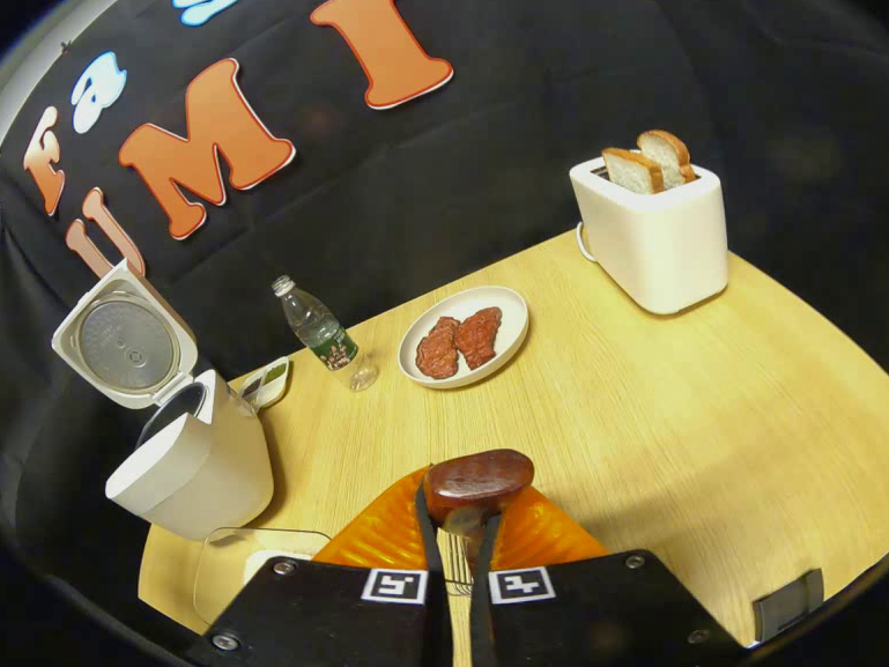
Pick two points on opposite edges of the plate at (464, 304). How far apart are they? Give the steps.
Real size ≈ 19.6 cm
Edge pixels: (401, 370), (526, 307)
Size in pixels = sqrt((526 - 401)^2 + (370 - 307)^2) = 140 px
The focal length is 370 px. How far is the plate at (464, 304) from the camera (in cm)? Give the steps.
Distance = focal length * real size / size in pixels = 370 * 19.6 / 140 = 51.8 cm
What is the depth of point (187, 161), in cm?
52.8
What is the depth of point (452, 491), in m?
0.101
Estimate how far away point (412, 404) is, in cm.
45.0
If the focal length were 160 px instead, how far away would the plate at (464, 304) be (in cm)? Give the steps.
Distance = focal length * real size / size in pixels = 160 * 19.6 / 140 = 22.4 cm
